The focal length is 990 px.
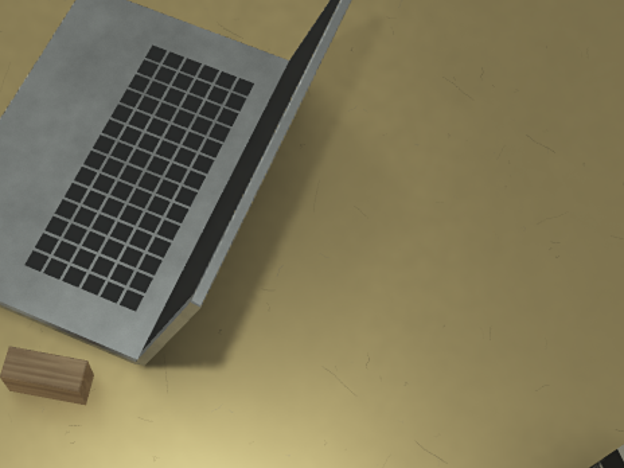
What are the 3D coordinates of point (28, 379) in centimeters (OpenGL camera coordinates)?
(-23.4, -12.0, -80.9)

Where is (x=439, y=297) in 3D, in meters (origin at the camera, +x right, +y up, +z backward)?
(0.116, -0.058, -0.911)

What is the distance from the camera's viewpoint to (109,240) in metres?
0.900

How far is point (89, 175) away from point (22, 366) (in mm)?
203

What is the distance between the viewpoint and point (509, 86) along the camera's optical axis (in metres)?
1.017

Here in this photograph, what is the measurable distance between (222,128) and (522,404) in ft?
1.242

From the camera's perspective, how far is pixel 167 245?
2.957ft

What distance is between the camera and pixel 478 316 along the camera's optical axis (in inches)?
35.66

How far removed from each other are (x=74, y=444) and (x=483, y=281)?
1.292ft

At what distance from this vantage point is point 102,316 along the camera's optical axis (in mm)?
868

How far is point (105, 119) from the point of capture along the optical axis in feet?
3.136

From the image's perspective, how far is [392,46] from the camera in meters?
1.029

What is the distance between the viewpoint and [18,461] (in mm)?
820

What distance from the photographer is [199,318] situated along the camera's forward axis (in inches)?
34.91

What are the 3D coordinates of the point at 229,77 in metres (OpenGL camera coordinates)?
(-0.082, 0.155, -0.985)
